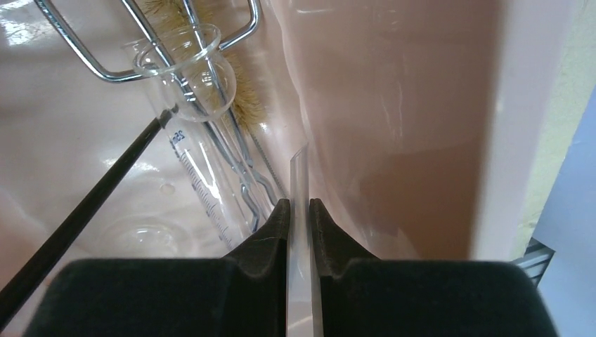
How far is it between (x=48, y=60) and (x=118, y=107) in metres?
0.034

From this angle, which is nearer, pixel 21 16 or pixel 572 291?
pixel 21 16

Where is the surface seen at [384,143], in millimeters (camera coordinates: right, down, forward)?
(58, -21, 217)

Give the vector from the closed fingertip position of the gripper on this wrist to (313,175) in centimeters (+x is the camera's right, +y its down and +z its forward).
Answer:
(0.9, -1.4, 6.2)

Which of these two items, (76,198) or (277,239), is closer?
(277,239)

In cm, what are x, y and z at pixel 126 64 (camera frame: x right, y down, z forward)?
(-8.9, -5.5, 15.1)

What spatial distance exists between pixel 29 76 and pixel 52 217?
0.277ft

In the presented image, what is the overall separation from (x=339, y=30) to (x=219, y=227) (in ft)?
0.489

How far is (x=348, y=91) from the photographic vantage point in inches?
7.52

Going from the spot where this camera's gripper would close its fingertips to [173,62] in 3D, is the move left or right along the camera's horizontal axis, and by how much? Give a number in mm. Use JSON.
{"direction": "left", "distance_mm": 52}

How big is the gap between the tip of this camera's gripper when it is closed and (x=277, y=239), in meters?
0.058

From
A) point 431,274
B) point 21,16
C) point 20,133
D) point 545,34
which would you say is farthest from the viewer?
point 545,34

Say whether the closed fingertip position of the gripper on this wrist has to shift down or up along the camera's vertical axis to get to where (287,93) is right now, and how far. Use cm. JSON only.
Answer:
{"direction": "up", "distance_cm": 6.3}

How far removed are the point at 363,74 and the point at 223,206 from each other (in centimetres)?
12.4

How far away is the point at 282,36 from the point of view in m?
0.163

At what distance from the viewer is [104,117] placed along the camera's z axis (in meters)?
0.160

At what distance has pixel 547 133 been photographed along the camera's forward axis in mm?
272

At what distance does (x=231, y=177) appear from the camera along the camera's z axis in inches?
7.52

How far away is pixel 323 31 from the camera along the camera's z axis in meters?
0.169

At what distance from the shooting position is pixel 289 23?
0.529 feet

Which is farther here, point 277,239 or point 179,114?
point 179,114

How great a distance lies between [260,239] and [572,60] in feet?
0.935

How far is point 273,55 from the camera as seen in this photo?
0.168m

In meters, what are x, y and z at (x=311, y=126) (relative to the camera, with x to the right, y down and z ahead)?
(0.005, -0.030, 0.195)

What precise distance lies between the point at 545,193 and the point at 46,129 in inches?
16.70

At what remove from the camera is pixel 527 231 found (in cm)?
34.9

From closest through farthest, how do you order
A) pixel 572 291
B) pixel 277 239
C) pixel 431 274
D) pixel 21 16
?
pixel 431 274
pixel 277 239
pixel 21 16
pixel 572 291
